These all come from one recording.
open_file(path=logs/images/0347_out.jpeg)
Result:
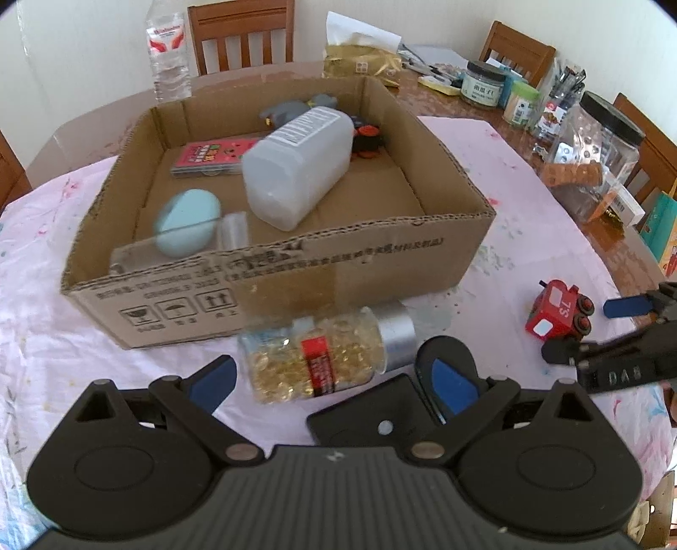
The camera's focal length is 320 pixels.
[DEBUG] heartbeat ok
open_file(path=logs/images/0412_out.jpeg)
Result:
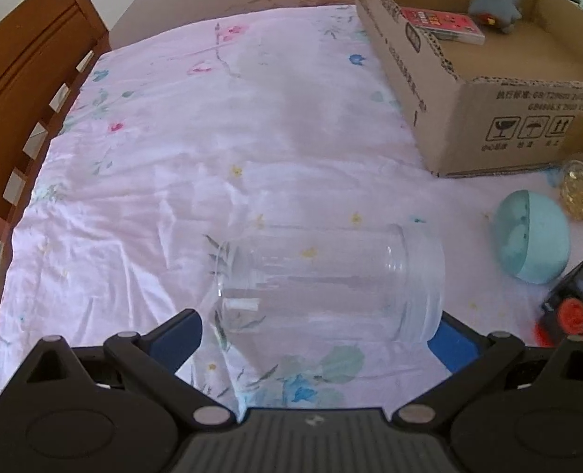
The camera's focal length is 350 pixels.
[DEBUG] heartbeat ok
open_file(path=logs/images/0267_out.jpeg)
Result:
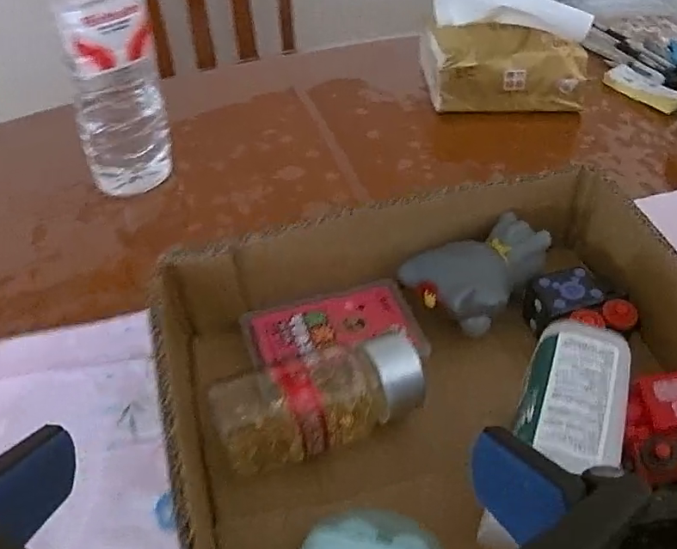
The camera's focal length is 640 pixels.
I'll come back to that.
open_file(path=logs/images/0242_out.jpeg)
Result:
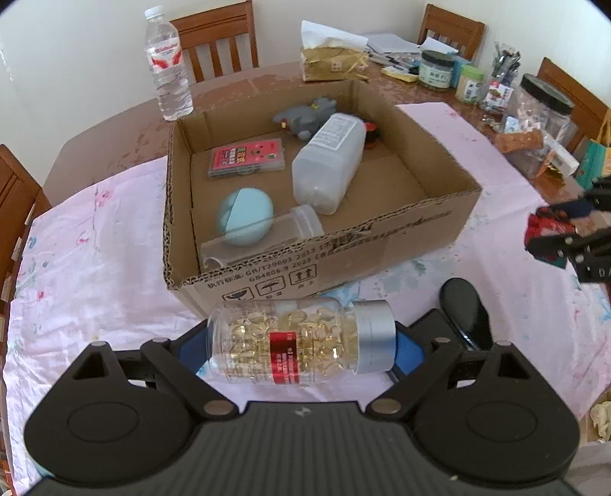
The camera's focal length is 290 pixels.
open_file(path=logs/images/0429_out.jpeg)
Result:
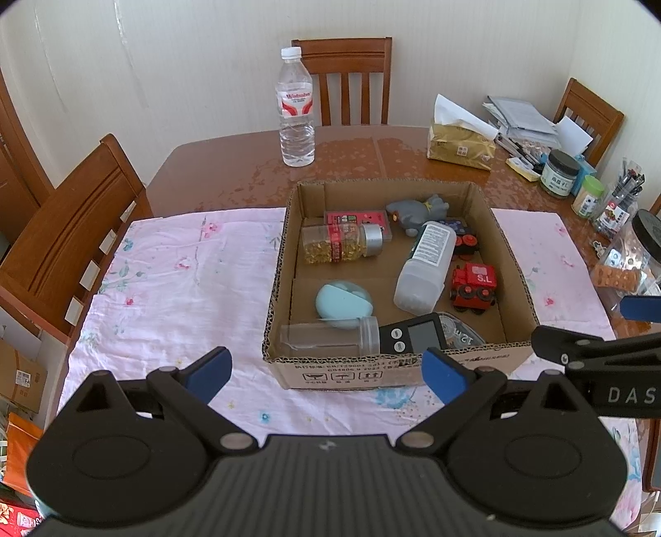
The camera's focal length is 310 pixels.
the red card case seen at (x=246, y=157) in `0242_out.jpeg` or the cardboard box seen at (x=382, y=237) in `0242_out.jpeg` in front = The cardboard box.
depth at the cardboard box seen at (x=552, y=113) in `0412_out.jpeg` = 6 inches.
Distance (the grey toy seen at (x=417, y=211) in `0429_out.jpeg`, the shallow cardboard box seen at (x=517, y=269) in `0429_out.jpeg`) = 6 inches.
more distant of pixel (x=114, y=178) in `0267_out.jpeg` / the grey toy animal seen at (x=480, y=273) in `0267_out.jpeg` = Pixel (x=114, y=178) in `0267_out.jpeg`.
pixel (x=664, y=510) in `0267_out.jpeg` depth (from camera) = 3 inches.
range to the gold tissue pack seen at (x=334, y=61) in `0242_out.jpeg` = 18 inches.
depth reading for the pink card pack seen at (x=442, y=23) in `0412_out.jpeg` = 10 inches.
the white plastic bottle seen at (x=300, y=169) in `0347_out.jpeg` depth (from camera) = 7 inches.
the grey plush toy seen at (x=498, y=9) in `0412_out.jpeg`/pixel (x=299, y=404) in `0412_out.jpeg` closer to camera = Pixel (x=299, y=404) in `0412_out.jpeg`.
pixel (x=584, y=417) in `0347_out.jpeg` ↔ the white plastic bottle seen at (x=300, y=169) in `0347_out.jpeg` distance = 7 inches.
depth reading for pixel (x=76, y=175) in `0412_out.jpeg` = 9 inches.
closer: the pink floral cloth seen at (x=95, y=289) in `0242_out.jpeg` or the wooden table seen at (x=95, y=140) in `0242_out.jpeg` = The pink floral cloth.
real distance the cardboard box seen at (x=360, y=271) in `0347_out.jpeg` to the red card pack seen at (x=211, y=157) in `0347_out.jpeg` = 8 inches.
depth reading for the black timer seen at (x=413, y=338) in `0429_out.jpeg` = 11 inches.
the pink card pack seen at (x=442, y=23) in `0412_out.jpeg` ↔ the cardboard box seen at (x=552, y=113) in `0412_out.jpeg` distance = 7 inches.
